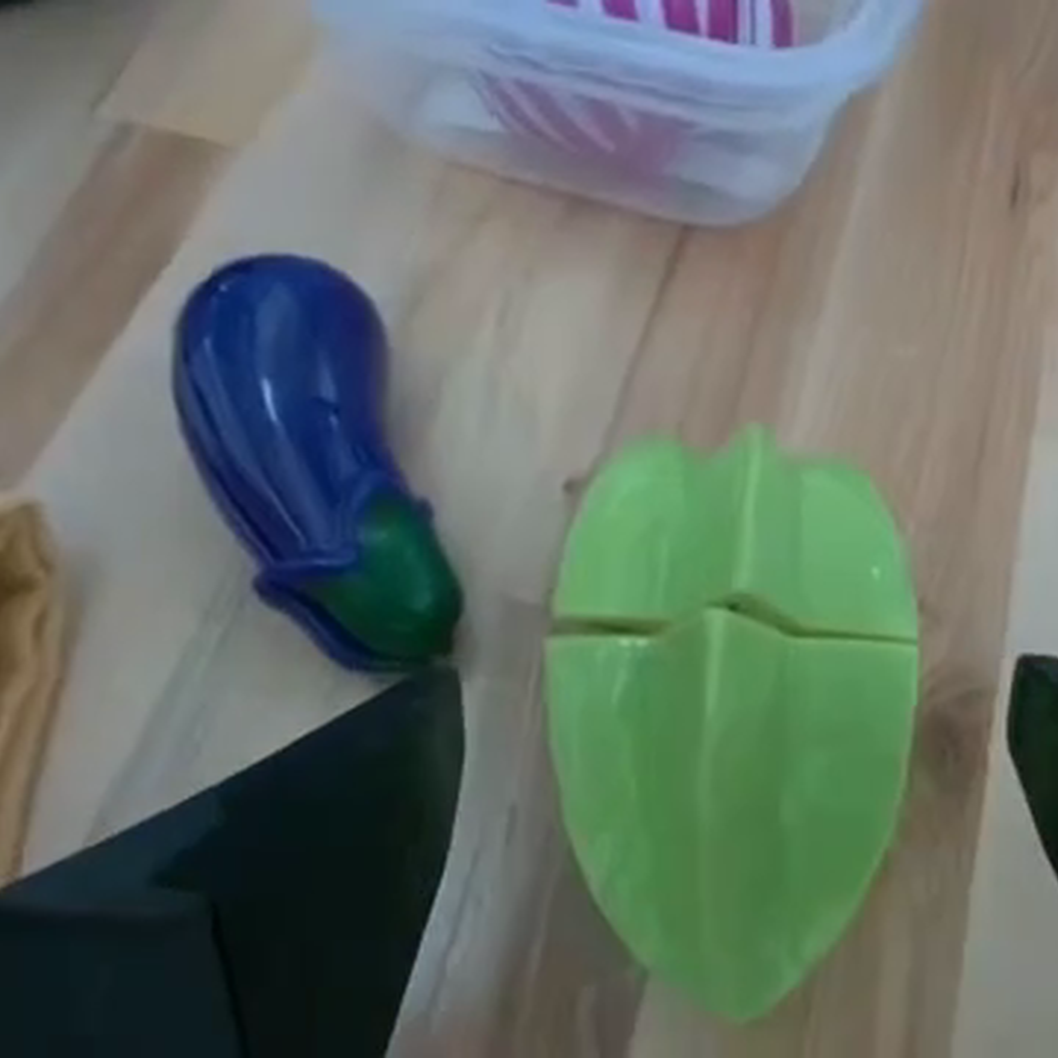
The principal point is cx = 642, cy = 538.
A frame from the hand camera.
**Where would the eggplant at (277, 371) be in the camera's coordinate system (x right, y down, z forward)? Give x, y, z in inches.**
[-2.2, -1.0, 5.8]

